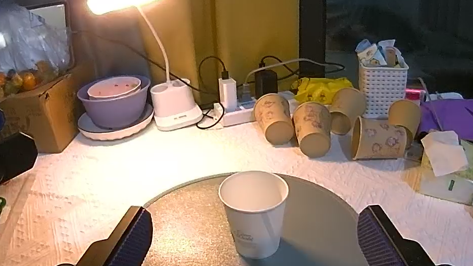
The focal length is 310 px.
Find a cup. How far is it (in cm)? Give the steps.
Pixel: (254, 198)
Opposite edges: (243, 256), (256, 171)
Size in the image = √((256 − 243)² + (256 − 171)²) = 86 px
Physical size ≈ 9.7 cm
Distance = focal length × physical size / size in the image = 310 × 9.7 / 86 = 35.0 cm
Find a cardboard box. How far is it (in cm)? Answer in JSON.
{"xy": [47, 113], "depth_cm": 49.3}
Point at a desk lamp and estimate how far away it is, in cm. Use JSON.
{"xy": [173, 102], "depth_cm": 65.5}
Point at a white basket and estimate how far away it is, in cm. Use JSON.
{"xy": [383, 84], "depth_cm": 59.5}
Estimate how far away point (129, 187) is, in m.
0.46
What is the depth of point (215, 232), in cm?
36.7
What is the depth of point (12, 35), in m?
0.50
